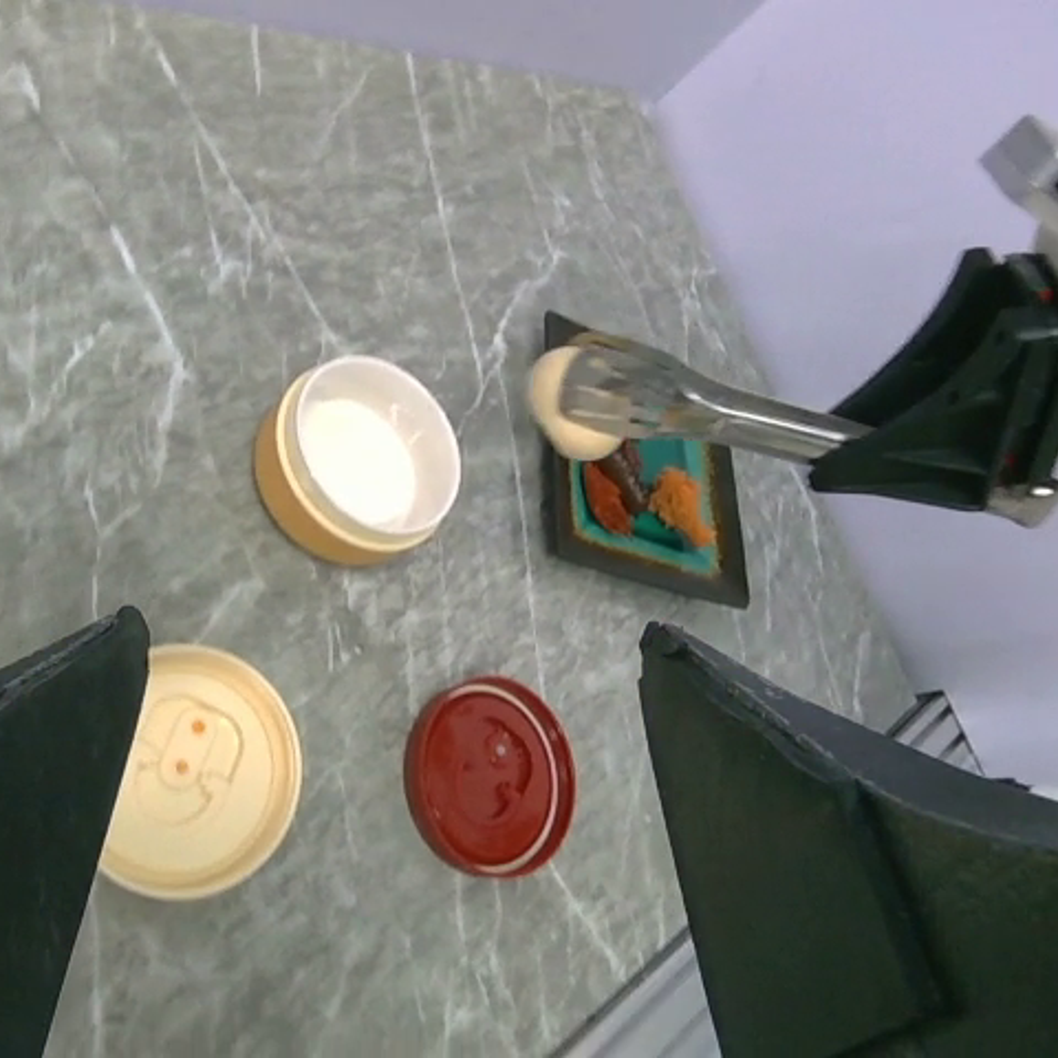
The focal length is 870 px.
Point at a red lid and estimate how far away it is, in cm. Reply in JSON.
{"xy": [488, 765], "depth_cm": 52.2}
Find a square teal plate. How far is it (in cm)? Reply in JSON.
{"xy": [651, 556], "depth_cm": 65.8}
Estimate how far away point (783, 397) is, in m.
0.893
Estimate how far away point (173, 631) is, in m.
0.443
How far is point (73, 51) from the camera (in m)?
0.525
